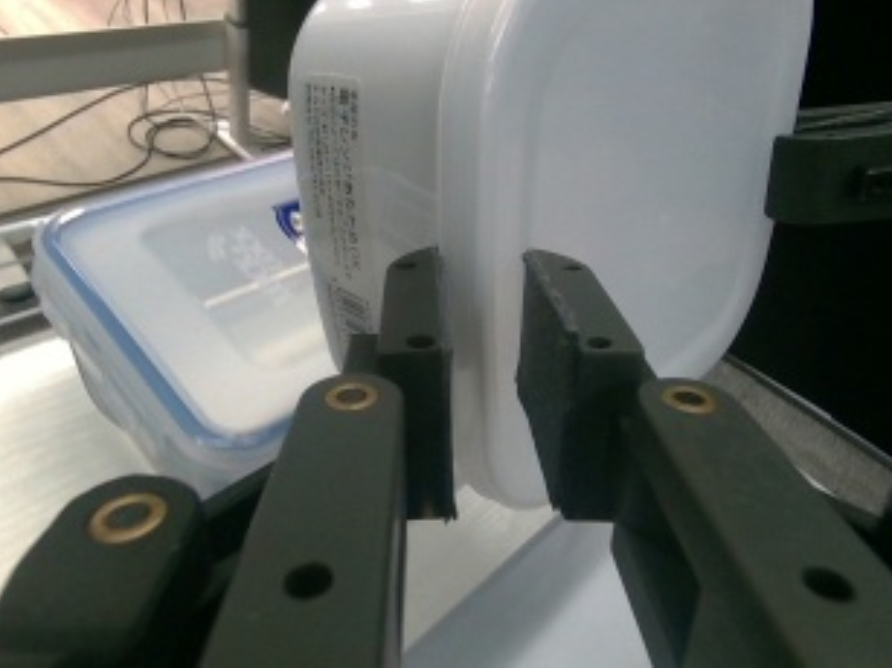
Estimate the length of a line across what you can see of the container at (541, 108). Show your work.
Physical span ~ 14.3 cm
Edges: (309, 238), (768, 238)
Apparent span = 768 - 309 = 459 px
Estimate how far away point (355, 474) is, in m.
0.063
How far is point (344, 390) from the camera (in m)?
0.077
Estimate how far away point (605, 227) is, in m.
0.167
